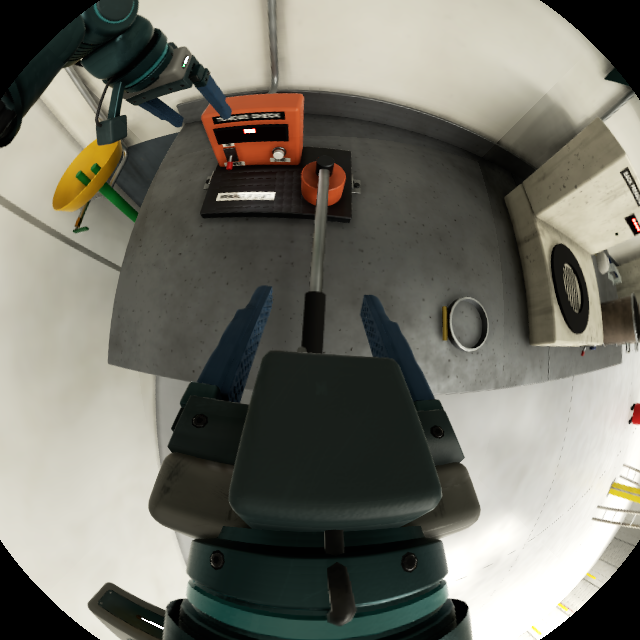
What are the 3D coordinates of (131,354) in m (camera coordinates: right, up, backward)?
(-0.378, -0.069, -0.359)

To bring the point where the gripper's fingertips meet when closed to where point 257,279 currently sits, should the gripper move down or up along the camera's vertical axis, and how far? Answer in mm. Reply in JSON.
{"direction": "up", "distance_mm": 57}

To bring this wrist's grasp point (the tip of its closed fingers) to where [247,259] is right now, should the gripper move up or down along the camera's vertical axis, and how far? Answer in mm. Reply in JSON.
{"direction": "up", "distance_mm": 96}

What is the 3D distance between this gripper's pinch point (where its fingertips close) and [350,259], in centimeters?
27.0

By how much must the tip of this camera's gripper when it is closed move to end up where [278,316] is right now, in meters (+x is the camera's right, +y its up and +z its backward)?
(-0.068, -0.008, -0.223)

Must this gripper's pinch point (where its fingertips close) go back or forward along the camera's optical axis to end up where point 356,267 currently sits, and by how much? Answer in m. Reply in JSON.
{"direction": "forward", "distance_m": 0.245}

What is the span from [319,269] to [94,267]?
1.03m

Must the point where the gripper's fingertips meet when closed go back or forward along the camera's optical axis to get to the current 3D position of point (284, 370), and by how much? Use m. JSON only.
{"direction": "back", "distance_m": 0.123}

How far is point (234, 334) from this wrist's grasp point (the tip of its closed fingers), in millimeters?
76

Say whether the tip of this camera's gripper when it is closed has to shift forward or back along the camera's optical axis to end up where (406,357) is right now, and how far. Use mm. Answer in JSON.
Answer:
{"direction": "back", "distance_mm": 63}

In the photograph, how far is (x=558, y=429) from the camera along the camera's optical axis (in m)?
1.32

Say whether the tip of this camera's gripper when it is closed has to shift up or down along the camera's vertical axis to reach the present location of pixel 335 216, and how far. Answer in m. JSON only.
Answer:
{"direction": "up", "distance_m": 0.178}

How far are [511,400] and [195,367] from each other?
2034mm

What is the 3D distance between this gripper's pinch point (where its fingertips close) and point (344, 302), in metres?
0.24

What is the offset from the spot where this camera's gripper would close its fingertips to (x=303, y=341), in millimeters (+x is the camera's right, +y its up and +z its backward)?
(-19, -41, -123)

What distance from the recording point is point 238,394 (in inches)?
3.54

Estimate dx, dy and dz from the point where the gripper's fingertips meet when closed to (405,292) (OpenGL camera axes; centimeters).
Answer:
(16.0, 3.7, -24.5)

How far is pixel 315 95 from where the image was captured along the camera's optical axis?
40.7 cm

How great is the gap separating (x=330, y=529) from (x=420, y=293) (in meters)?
0.44

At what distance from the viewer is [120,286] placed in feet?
1.23
